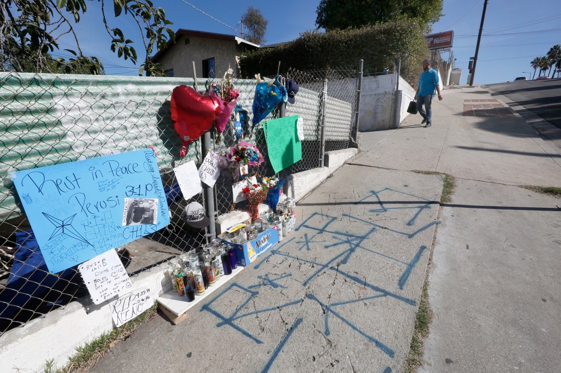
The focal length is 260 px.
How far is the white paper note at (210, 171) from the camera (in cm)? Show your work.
Edges: (218, 155), (203, 182)
Real size ≈ 31.4 cm
Size in pixels = √((218 − 203)² + (182 − 155)²) = 31 px
Distance = focal length × real size ÷ size in pixels = 260 × 31.4 ÷ 31 = 263.4 cm
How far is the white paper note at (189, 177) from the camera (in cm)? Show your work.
Edges: (182, 164), (194, 195)
Real size ≈ 32.3 cm
Size in pixels = √((194 − 182)² + (195 − 164)²) = 33 px
Distance = focal length × real size ÷ size in pixels = 260 × 32.3 ÷ 33 = 254.5 cm
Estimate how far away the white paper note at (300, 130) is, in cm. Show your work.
Edges: (299, 116), (300, 140)
Real size ≈ 40.1 cm
Size in pixels = √((300 − 299)² + (140 − 116)²) = 24 px
Distance = focal length × real size ÷ size in pixels = 260 × 40.1 ÷ 24 = 434.4 cm
